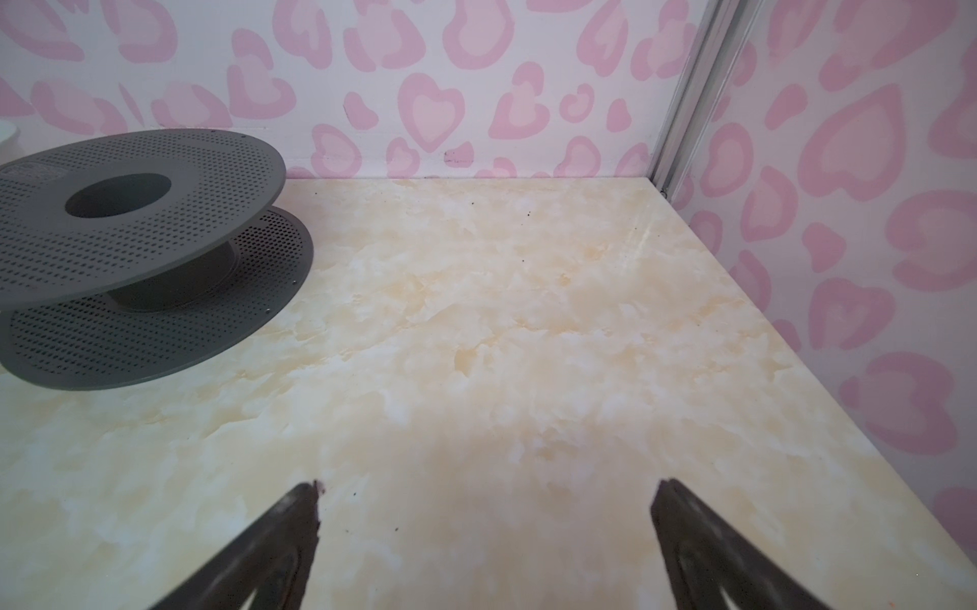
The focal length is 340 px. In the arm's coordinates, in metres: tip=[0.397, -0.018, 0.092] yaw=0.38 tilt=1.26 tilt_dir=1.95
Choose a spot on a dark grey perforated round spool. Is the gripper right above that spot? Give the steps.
Dark grey perforated round spool: at (103, 359)
Going straight down, the gripper lands at: (477, 571)
Offset right in the picture ≈ -0.237 m
Offset up in the picture ≈ 0.101 m
Picture right, in the arm's axes = (cos(yaw), sin(yaw)) = (cos(0.38), sin(0.38)) = (0.929, 0.371)
Picture up, in the arm's axes = (-sin(yaw), cos(yaw)) = (-0.371, 0.929)
Move = offset right × picture right + offset up × picture up = -0.237 × (0.929, 0.371) + 0.101 × (-0.371, 0.929) = (-0.258, 0.006) m
Target = tip + move = (0.397, -0.018) + (-0.258, 0.006) = (0.139, -0.012) m
Length of the move = √((-0.258)² + 0.006²) = 0.258 m
Lined up (within 0.02 m)? 0.258 ≥ 0.02, so no
